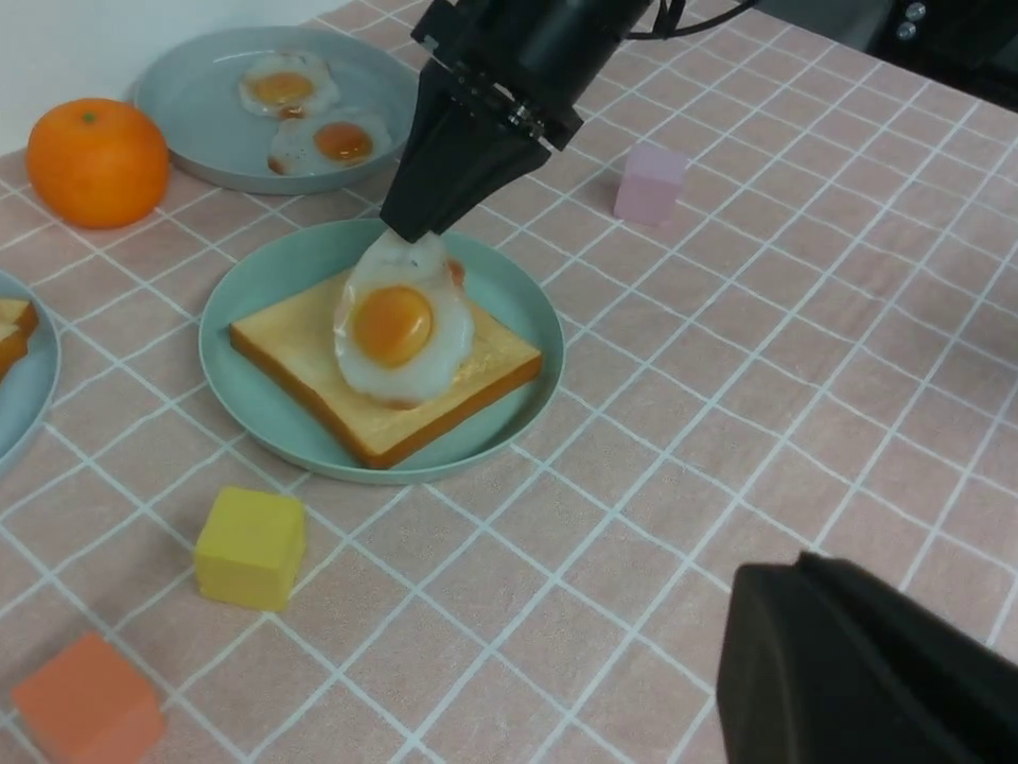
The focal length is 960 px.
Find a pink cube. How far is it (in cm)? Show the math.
Location: (654, 166)
Edges: (622, 177), (679, 193)
Apparent size = sqrt((679 - 622)^2 + (193 - 177)^2) = 59 px
Physical size ≈ 4.0 cm
Depth = focal length * physical size / apparent size = 960 * 4.0 / 59 = 65.1 cm
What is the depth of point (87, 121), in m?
0.55
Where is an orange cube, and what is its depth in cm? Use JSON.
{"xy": [84, 701], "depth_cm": 34.3}
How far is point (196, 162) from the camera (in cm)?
62.6
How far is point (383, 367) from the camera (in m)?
0.47
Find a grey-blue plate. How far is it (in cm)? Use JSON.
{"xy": [319, 250], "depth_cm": 58.1}
